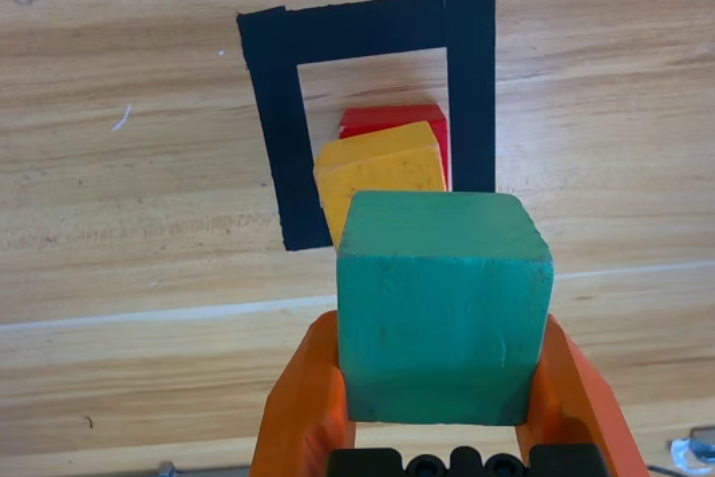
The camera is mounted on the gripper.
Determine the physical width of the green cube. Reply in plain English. The breadth of the green cube is about 4.0 cm.
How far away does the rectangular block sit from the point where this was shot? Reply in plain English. Measured from the camera, the rectangular block is 15.9 cm away.
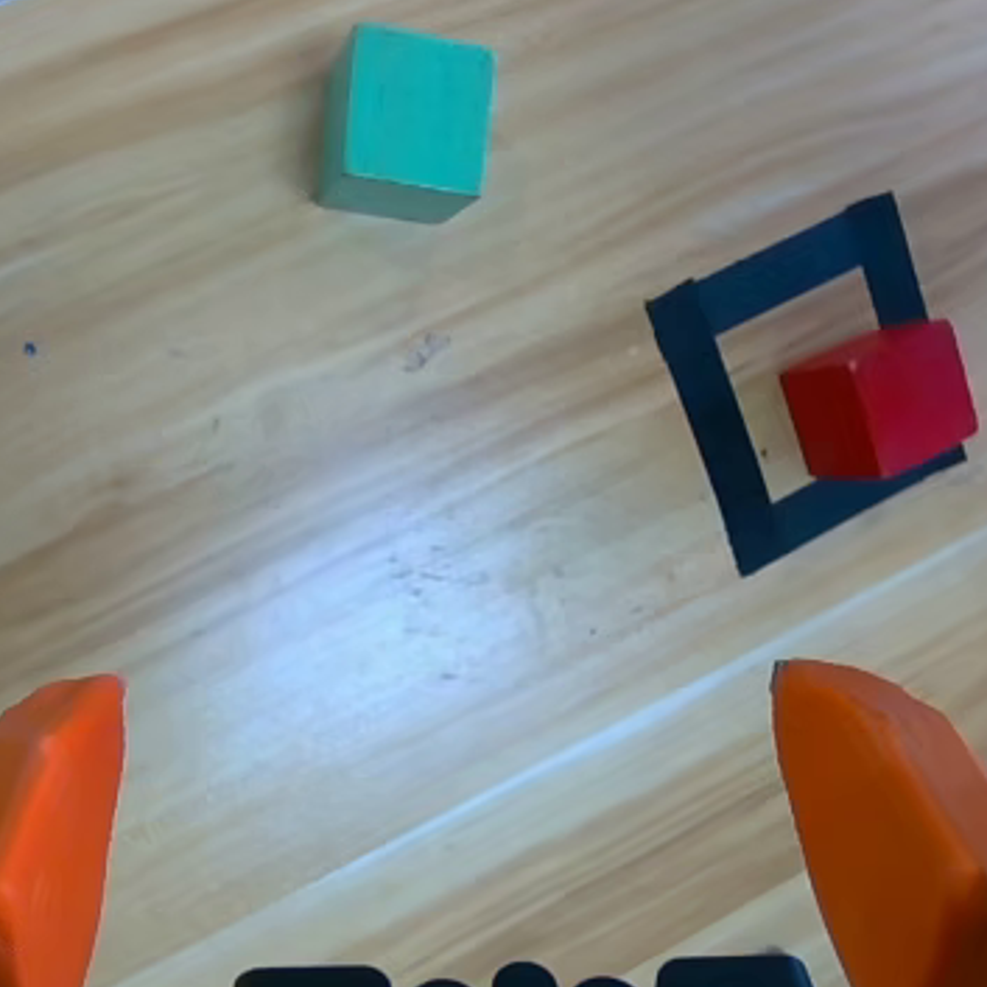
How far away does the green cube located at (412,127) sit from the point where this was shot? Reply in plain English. Measured from the camera, the green cube located at (412,127) is 30.3 cm away.
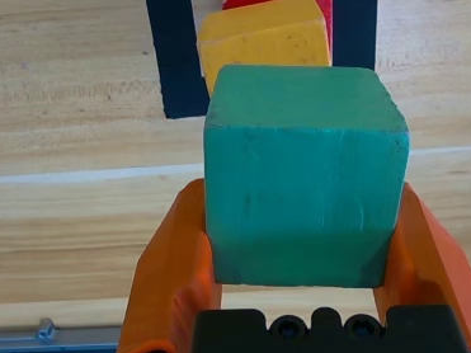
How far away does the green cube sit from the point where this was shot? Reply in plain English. Measured from the camera, the green cube is 10.0 cm away.
